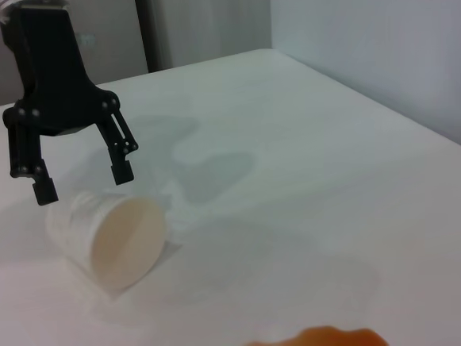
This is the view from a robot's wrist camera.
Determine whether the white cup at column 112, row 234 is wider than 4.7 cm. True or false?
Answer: True
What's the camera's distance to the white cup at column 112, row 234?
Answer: Roughly 36.9 cm
